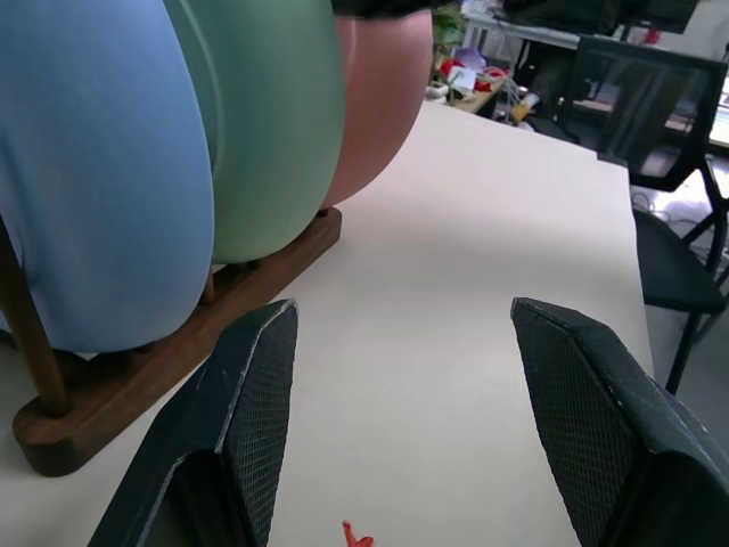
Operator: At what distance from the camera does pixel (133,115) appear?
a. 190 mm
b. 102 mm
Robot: b
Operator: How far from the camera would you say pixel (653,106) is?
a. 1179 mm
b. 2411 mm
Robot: a
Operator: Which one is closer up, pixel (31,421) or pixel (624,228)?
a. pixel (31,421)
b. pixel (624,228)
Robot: a
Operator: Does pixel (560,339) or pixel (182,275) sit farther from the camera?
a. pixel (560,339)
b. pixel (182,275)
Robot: b
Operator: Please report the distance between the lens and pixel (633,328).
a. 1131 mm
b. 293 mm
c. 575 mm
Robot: b
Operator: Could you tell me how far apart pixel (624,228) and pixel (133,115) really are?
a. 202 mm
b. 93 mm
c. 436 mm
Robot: c
